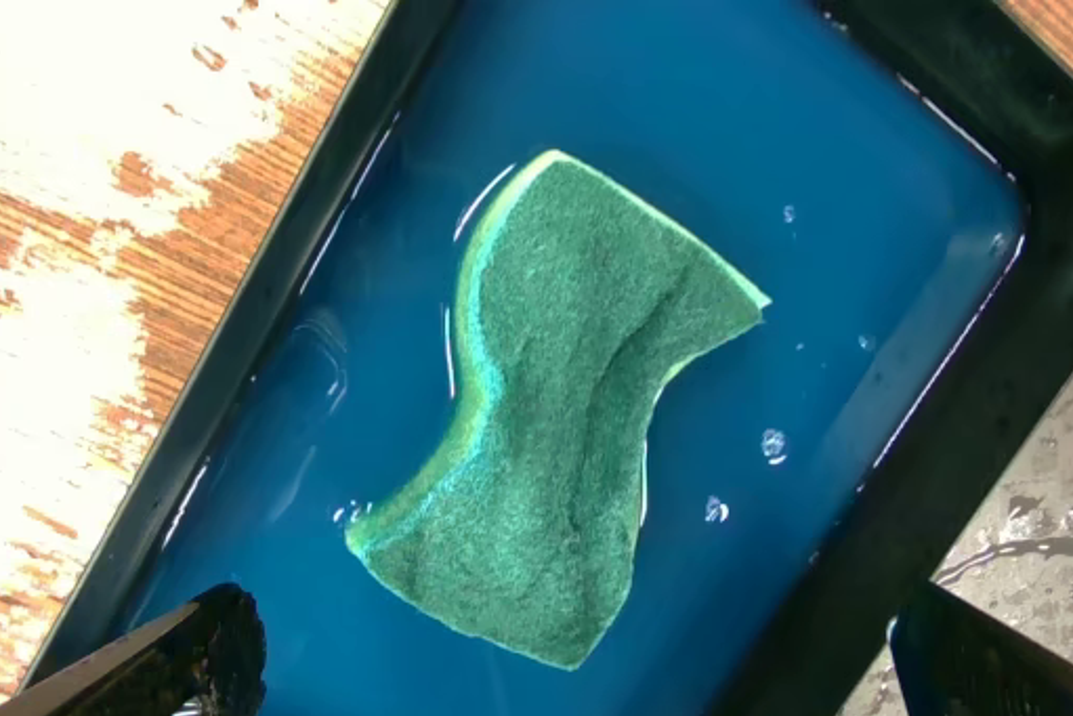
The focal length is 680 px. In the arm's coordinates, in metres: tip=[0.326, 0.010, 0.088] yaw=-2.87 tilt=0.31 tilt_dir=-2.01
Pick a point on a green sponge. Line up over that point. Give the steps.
Green sponge: pixel (567, 420)
Spot straight below the gripper: (511, 454)
Error right in the image: about 0.014 m
Error up in the image: about 0.008 m
Image right, in the arm's axes = (cos(yaw), sin(yaw)) = (cos(-2.87), sin(-2.87)) = (-0.963, -0.268)
Image up, in the arm's axes = (-sin(yaw), cos(yaw)) = (0.268, -0.963)
Move = error right * image right + error up * image up = 0.014 * (-0.963, -0.268) + 0.008 * (0.268, -0.963) = (-0.011, -0.011) m
Goal = tip + move = (0.326, 0.010) + (-0.011, -0.011) = (0.315, -0.001) m
Length of the move = sqrt((-0.011)^2 + (-0.011)^2) = 0.016 m
Lined up before moving (within 0.02 m)? 0.016 < 0.02, so yes
